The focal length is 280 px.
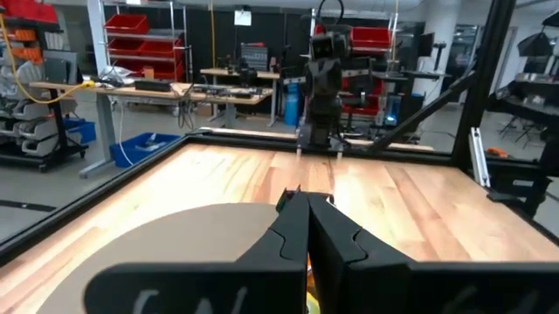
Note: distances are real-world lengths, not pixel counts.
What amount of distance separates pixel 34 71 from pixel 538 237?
3.08 meters

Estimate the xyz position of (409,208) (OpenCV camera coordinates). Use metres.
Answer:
(0.231, 0.088, 0.510)

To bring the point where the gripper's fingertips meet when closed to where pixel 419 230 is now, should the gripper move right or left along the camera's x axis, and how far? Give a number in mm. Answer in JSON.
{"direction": "right", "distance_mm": 207}

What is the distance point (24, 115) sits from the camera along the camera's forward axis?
2.32 metres

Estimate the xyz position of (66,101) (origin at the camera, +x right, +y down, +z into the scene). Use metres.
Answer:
(-2.047, -0.552, 2.663)

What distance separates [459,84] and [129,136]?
3228 mm

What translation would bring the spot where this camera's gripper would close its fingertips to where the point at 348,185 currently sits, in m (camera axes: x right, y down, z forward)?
(0.128, 0.035, 0.479)

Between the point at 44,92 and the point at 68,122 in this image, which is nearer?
the point at 44,92

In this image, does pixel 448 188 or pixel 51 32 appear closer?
pixel 448 188

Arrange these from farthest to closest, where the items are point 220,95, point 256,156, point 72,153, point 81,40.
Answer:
point 81,40 → point 72,153 → point 220,95 → point 256,156

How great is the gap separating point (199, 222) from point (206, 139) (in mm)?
406

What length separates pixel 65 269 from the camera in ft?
1.06

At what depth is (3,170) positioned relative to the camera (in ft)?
8.06

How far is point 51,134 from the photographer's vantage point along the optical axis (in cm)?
252.7

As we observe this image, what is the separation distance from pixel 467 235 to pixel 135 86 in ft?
7.65

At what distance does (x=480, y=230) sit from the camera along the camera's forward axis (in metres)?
0.45

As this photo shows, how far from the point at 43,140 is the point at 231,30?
3.21 m

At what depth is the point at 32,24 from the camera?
7.195 ft

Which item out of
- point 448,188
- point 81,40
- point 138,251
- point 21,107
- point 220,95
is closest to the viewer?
point 138,251

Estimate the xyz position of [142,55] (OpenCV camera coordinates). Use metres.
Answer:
(-2.214, -1.660, 4.470)

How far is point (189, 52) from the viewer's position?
15.343 ft

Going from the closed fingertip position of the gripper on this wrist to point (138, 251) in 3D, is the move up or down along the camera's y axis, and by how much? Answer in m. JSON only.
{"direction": "down", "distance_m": 0.099}

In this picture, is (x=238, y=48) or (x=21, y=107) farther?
(x=238, y=48)

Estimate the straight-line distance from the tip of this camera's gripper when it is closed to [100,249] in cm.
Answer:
35.9

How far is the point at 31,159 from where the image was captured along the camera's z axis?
2.45 meters

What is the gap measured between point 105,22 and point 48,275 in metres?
5.43

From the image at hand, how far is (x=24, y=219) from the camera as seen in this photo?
181.9cm
